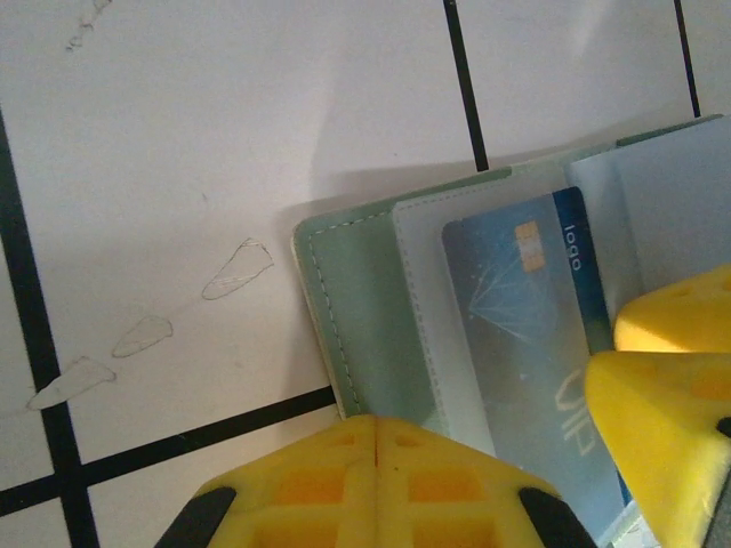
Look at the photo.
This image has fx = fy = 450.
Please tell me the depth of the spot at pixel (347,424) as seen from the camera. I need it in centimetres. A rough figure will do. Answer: 9 centimetres
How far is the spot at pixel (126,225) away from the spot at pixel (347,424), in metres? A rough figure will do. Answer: 0.05 metres
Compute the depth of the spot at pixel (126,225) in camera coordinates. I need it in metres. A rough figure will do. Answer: 0.08 metres
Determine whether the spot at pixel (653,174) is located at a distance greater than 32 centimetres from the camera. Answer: No
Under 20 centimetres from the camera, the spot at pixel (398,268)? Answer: Yes
